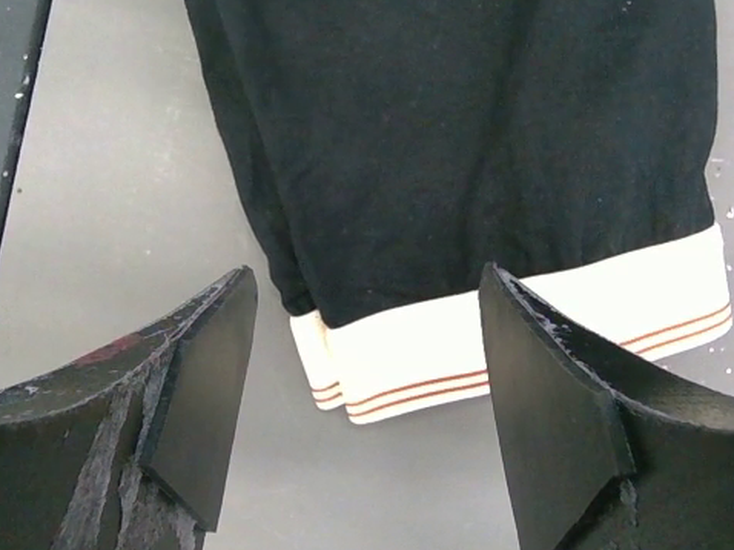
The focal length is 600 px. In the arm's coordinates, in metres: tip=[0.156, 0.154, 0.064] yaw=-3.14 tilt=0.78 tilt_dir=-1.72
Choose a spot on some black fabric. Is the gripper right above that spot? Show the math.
Black fabric: at (455, 31)
Going straight down, the gripper lands at: (346, 252)
Error right in the picture ≈ 0.036 m
Error up in the picture ≈ 0.072 m
Picture right, in the arm's axes = (cos(yaw), sin(yaw)) = (cos(-3.14), sin(-3.14)) = (-1.000, -0.002)
Picture up, in the arm's axes = (-sin(yaw), cos(yaw)) = (0.002, -1.000)
Move = error right × picture right + error up × picture up = 0.036 × (-1.000, -0.002) + 0.072 × (0.002, -1.000) = (-0.036, -0.072) m
New position = tip + move = (0.156, 0.154) + (-0.036, -0.072) = (0.120, 0.082) m
Distance to move = √((-0.036)² + (-0.072)²) = 0.080 m
Lined up (within 0.02 m)? 0.080 ≥ 0.02, so no
